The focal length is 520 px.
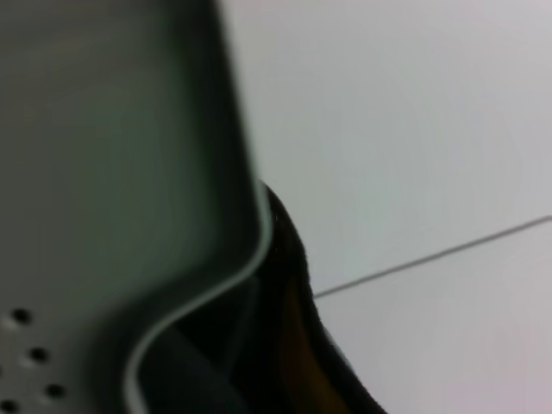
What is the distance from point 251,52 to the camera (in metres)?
0.41

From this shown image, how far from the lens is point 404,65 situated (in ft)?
1.44

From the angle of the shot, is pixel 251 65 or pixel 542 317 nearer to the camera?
pixel 251 65

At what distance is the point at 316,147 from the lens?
1.433 ft

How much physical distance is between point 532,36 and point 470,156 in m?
0.11

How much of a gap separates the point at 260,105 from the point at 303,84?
3.9cm

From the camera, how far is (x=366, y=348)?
490 millimetres

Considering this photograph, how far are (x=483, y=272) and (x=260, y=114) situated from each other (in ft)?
0.85

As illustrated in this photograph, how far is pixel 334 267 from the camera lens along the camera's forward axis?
0.46m

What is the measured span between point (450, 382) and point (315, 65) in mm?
332

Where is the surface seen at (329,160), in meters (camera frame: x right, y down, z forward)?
(0.049, -0.041, 0.441)

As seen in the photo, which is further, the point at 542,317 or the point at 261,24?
the point at 542,317

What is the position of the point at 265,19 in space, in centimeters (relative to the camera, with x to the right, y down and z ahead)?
(-0.4, -14.8, 40.9)

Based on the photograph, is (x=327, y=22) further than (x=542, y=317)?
No

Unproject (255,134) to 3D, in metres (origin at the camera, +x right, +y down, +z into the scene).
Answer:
(-0.012, -0.061, 0.425)

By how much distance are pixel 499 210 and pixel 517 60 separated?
0.434 ft

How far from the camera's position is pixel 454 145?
1.513ft

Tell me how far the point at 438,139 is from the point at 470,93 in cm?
4.7

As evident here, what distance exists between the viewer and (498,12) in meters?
0.45

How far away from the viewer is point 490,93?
0.46 m

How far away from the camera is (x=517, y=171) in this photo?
1.572ft
